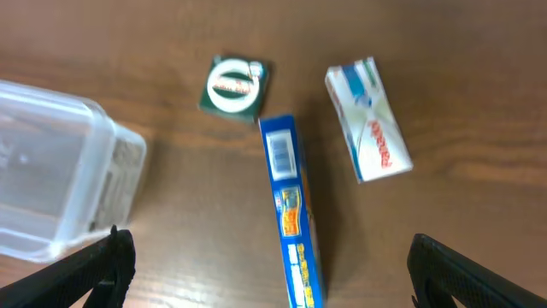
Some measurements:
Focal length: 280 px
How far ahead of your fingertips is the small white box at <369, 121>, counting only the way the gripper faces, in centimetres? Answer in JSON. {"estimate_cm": 19.3}
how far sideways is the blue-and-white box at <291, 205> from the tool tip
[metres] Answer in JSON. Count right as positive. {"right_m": 0.014}
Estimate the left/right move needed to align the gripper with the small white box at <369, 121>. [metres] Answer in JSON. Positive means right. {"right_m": 0.097}
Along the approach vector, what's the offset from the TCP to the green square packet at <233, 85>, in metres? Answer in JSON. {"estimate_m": 0.234}
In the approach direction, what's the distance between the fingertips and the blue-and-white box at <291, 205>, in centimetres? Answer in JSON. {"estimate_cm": 9.5}
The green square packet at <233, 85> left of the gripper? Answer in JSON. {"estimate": true}
